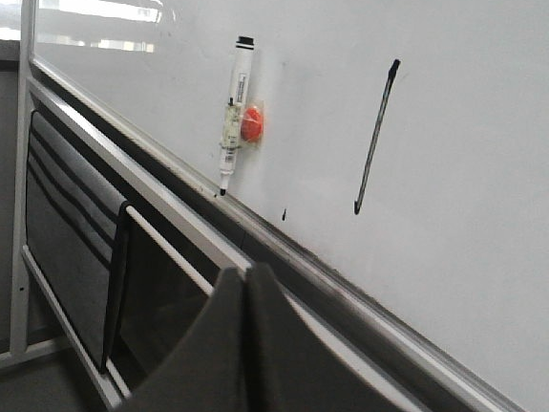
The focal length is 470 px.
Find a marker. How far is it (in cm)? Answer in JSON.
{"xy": [244, 46], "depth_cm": 36.9}
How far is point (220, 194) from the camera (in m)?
0.439
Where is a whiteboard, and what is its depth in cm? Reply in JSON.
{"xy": [446, 242], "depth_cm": 27.6}
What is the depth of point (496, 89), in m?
0.249
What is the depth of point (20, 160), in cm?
95.0
